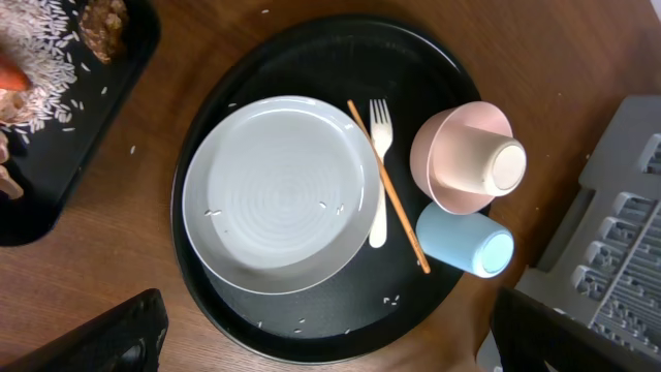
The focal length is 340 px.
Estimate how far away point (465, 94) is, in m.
0.374
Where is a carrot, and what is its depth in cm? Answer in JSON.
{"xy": [14, 82], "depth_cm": 21.9}
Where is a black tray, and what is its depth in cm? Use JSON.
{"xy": [356, 57], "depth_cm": 32.3}
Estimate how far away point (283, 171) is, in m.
0.319
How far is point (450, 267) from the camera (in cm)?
43.6
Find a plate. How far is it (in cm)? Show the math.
Pixel: (281, 184)
Opposite edges: (267, 294), (293, 96)
Apparent span = sqrt((293 - 267)^2 + (294 - 96)^2) = 200 px
Real span: about 19.0 cm
Depth = focal length * real span / apparent span = 340 * 19.0 / 200 = 32.3 cm
